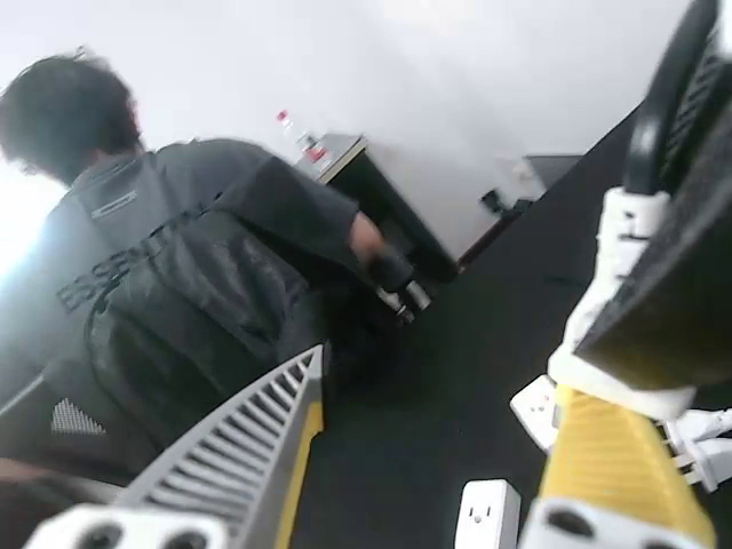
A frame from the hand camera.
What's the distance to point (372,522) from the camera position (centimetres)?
42.1 centimetres
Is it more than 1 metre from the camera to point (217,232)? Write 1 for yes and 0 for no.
0
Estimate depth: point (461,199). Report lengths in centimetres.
195.0 centimetres
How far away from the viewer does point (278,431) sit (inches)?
3.8 inches
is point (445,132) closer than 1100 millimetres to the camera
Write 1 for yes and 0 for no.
0
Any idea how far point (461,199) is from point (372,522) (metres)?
1.646 metres
